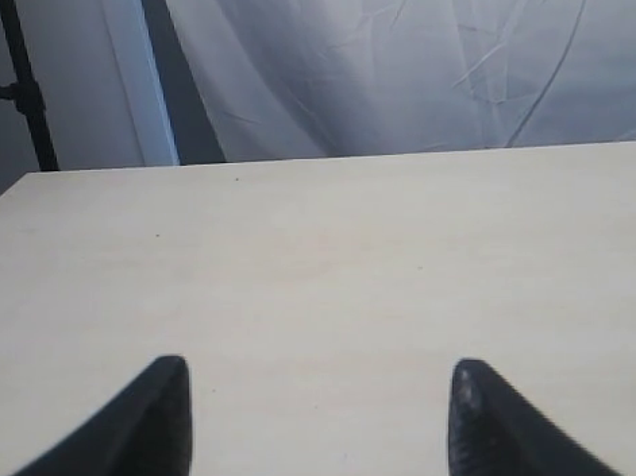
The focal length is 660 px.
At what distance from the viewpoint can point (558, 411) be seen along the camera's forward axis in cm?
36.3

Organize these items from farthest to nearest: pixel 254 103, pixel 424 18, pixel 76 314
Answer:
pixel 254 103 > pixel 424 18 > pixel 76 314

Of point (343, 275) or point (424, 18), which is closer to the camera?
point (343, 275)

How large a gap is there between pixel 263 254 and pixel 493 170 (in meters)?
0.246

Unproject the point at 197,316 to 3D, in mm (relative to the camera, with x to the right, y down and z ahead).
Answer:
(-85, 55, 471)

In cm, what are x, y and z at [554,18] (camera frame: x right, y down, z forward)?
(25.9, -24.2, 73.2)

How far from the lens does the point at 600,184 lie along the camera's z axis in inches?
23.21

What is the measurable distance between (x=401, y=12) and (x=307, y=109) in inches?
7.11

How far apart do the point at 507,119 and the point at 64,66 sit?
661 millimetres

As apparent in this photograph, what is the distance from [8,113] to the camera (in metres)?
1.052

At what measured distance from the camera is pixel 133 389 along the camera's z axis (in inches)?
3.99

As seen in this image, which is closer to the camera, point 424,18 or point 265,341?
point 265,341

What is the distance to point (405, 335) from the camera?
0.431 m

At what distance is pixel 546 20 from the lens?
0.734 meters

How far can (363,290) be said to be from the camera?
0.480 meters

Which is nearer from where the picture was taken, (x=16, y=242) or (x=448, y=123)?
(x=16, y=242)

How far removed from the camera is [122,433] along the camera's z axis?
8.8 cm

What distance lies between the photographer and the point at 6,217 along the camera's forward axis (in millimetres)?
649

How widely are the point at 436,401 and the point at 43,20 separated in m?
0.855

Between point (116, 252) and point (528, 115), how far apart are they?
1.666 ft

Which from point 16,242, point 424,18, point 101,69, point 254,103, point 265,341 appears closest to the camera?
point 265,341

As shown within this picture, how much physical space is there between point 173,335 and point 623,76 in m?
0.589

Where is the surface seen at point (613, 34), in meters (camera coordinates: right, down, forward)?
(0.323, -0.223, 0.731)
